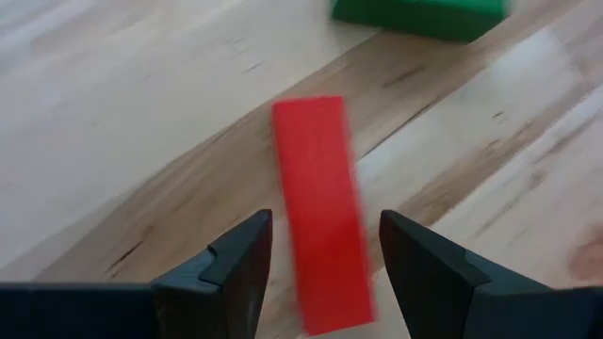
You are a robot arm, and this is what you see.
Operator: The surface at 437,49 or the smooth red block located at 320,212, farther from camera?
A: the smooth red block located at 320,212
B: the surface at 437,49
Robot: B: the surface at 437,49
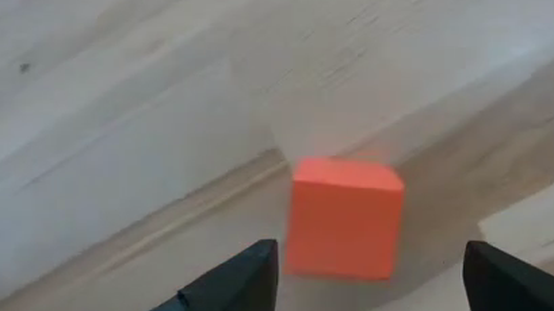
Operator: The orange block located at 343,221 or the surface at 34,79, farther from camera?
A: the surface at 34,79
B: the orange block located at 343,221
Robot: A: the surface at 34,79
